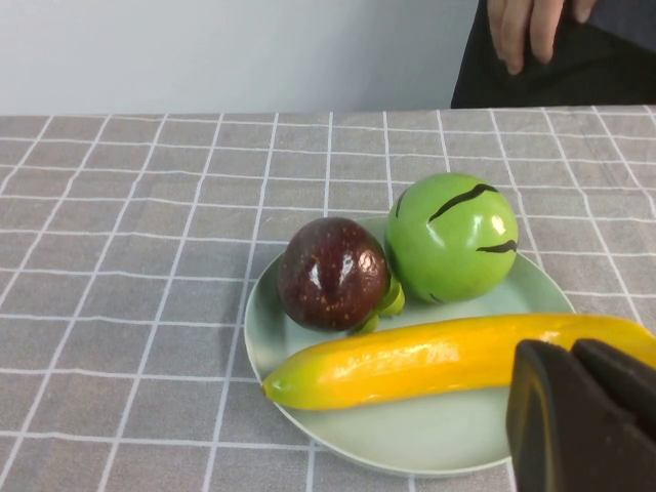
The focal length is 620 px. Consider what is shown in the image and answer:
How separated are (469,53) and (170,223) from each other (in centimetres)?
38.7

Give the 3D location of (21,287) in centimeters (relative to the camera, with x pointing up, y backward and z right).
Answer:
(-1.8, -40.1, -19.4)

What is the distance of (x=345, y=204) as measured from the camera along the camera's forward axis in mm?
475

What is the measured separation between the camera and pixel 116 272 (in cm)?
41.4

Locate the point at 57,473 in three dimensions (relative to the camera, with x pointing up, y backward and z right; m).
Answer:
(-0.104, -0.307, -0.130)

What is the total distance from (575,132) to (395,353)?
0.342 m

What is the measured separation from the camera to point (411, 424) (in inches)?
12.91

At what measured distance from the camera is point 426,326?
340 millimetres

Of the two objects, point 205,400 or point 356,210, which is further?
point 356,210

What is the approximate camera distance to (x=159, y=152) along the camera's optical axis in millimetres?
524

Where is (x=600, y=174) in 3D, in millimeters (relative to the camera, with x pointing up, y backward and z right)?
(69, -510, 224)

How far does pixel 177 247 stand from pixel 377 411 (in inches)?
7.38

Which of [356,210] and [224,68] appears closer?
[356,210]

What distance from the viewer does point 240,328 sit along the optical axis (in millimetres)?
379

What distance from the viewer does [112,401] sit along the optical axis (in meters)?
0.338

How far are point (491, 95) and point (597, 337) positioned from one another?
1.307 ft

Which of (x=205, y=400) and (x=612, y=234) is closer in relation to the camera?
(x=205, y=400)

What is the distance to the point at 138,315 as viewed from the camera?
0.385m

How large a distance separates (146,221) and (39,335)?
4.60 inches

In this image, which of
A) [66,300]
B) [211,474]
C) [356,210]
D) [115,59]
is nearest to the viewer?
[211,474]

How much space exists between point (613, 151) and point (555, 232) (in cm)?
13.6

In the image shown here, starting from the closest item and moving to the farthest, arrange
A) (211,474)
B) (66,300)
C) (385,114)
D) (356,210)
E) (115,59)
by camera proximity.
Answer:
1. (211,474)
2. (66,300)
3. (356,210)
4. (385,114)
5. (115,59)

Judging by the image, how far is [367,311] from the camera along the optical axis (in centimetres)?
34.9
